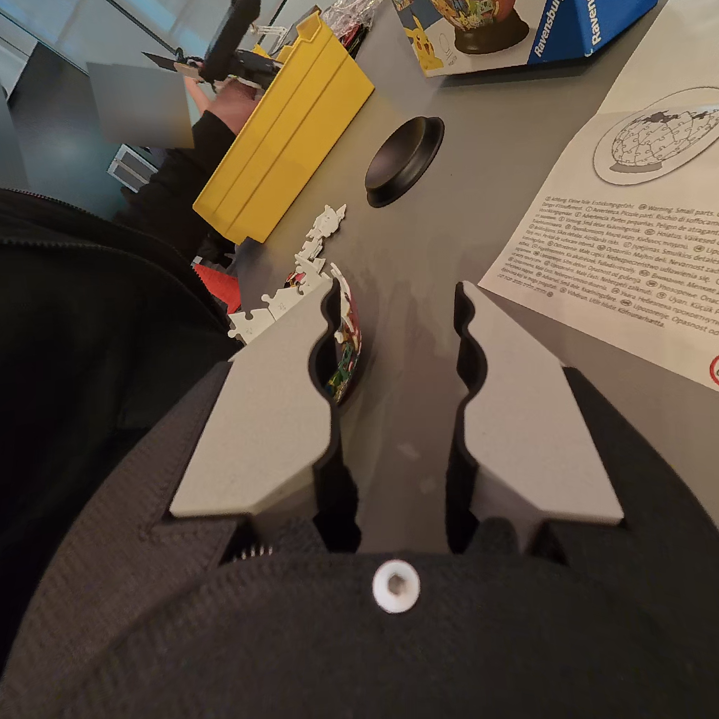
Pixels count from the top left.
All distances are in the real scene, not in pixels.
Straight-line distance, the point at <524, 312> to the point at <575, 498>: 11.7 centimeters.
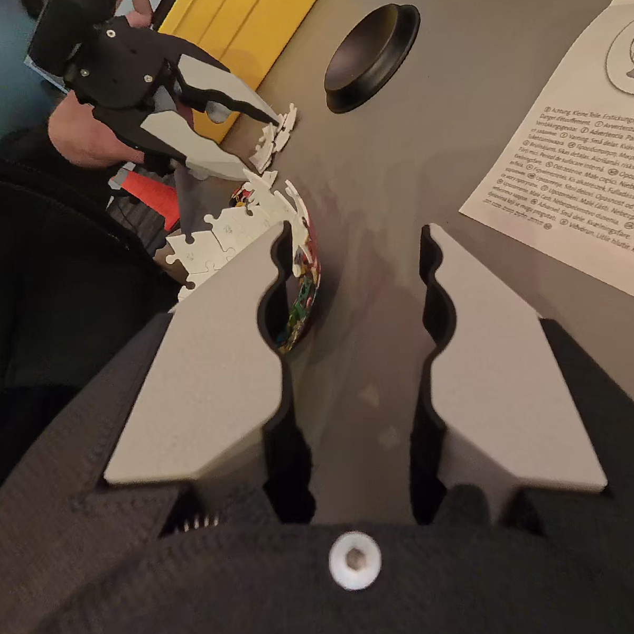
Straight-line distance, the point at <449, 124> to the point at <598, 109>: 7.5 centimeters.
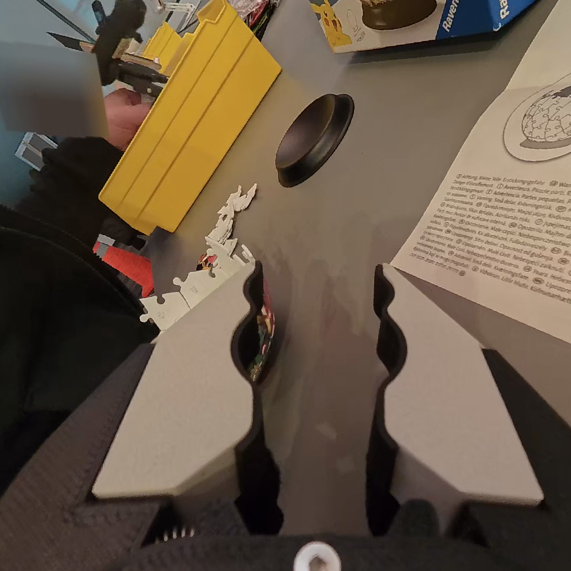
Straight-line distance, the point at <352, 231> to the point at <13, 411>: 22.0 centimeters.
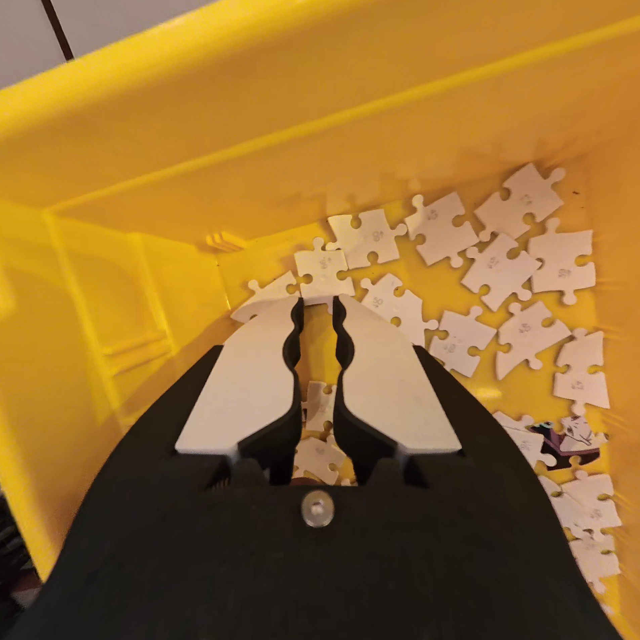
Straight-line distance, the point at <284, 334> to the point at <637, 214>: 15.5 centimeters.
